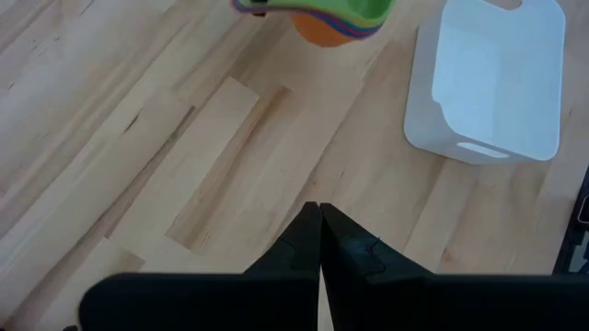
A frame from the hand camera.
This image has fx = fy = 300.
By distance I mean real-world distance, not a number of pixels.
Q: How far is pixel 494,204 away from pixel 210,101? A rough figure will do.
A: Straight line: 368 millimeters.
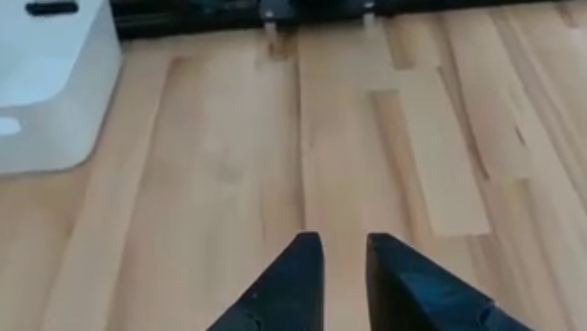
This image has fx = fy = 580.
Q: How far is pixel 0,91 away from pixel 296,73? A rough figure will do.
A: Straight line: 292 millimeters.
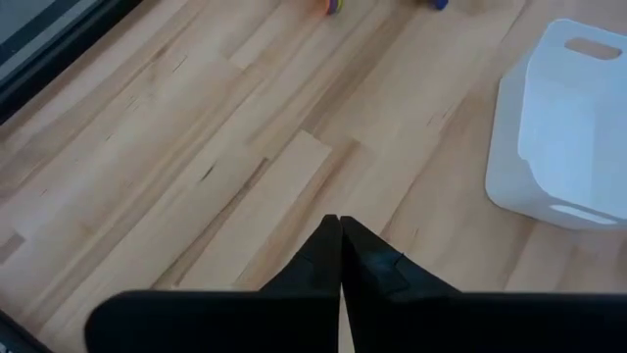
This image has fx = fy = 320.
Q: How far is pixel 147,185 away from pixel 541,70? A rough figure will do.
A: Straight line: 458 millimeters.
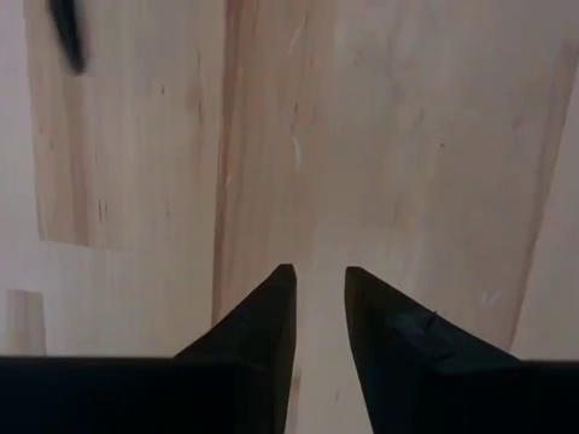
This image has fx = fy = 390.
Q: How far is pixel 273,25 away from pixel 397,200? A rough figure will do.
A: Straight line: 88 millimeters.
